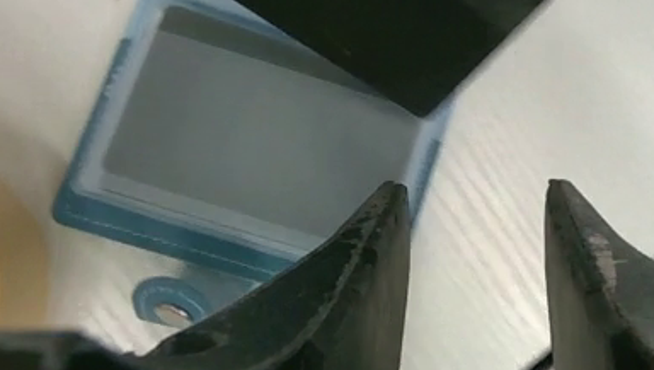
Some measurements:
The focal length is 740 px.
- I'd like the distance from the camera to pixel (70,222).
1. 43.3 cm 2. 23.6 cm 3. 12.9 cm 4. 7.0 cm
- 2
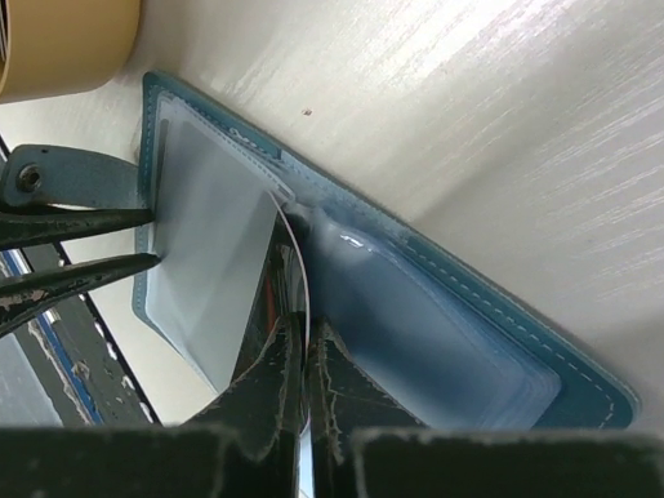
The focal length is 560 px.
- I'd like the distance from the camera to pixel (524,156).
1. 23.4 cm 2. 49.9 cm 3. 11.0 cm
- 3
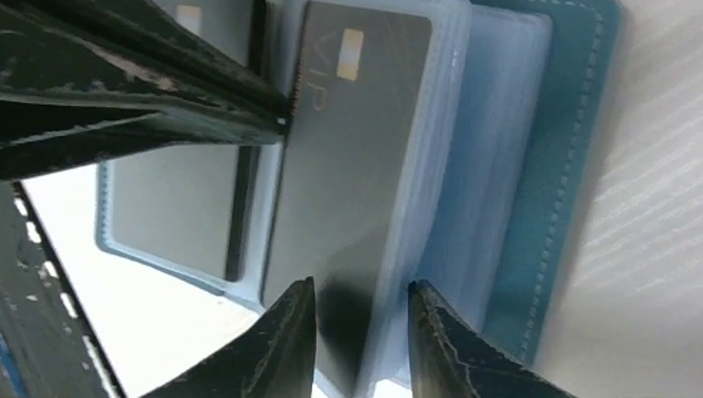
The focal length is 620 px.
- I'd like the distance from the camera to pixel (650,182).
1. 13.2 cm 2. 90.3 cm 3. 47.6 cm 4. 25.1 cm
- 1
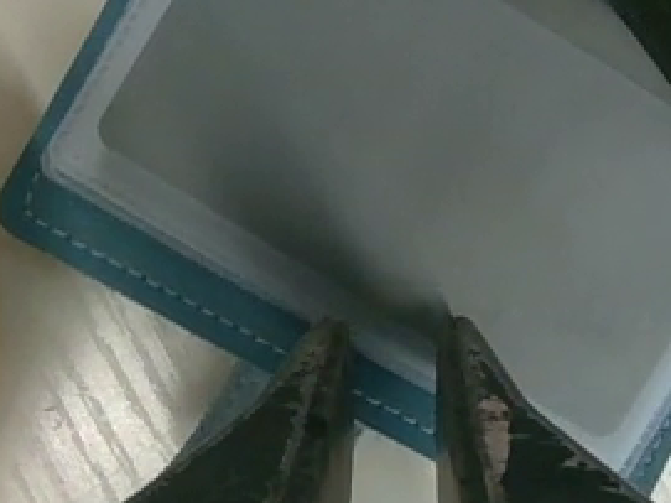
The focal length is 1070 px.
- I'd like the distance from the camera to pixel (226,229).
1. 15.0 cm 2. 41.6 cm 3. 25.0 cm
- 1
